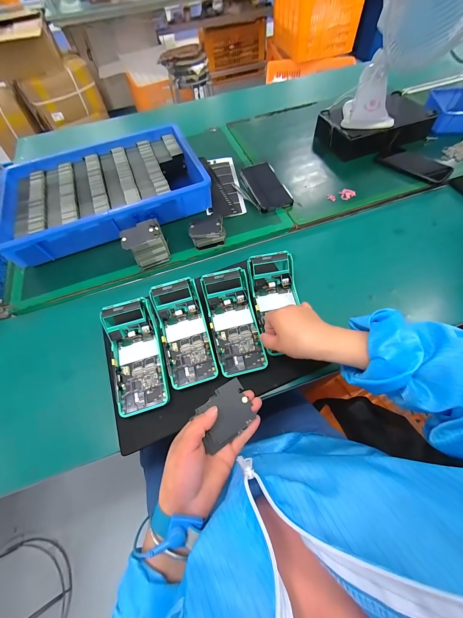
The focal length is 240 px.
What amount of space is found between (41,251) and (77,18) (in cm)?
231.3

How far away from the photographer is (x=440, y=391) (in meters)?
0.255

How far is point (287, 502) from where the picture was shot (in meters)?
0.212

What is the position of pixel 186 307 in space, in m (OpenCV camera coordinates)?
(-0.076, -0.002, 0.416)

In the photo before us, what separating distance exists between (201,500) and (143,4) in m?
2.959

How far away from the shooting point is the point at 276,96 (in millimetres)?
2063

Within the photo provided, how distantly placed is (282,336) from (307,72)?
7.376ft

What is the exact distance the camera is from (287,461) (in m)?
0.263

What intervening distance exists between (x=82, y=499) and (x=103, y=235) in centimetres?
104.6

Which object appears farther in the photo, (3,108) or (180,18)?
(180,18)

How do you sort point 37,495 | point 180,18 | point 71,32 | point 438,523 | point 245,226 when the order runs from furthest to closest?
1. point 180,18
2. point 71,32
3. point 37,495
4. point 245,226
5. point 438,523

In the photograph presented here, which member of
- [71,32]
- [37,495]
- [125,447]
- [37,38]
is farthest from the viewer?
[71,32]

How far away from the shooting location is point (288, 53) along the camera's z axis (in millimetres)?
1697

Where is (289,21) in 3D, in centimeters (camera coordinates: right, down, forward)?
(36.8, -182.8, 155.9)

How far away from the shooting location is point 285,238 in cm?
58.0

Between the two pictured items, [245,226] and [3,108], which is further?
[3,108]

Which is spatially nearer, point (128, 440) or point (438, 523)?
point (438, 523)

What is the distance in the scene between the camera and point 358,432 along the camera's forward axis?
560 mm

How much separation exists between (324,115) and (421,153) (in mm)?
263

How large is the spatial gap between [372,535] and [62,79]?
8.236 feet

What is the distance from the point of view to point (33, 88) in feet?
5.232

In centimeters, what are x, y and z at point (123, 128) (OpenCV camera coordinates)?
(-85.4, -142.8, 194.0)

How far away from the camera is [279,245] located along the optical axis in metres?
0.587
